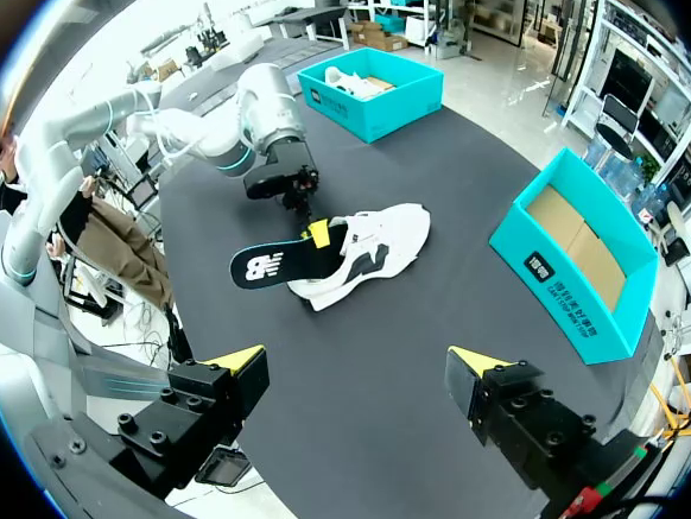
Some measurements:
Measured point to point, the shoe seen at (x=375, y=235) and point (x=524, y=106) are 2.70 metres apart.
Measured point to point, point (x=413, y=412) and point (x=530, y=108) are 2.89 metres apart.
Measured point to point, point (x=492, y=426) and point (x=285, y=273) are 0.34 metres apart.
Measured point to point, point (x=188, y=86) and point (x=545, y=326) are 2.59 metres apart.
